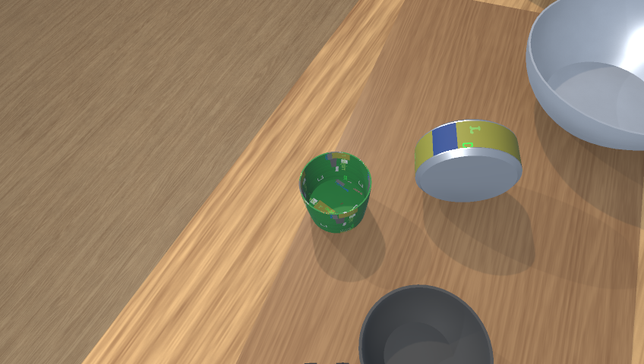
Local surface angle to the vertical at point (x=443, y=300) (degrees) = 16
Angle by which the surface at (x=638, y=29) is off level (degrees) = 61
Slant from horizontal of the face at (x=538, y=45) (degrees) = 61
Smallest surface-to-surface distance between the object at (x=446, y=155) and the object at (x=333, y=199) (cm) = 3.8
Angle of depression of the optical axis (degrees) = 60
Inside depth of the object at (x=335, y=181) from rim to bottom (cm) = 4.0
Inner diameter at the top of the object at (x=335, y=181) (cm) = 5.9
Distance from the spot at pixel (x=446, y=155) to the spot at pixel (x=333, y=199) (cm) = 11.3
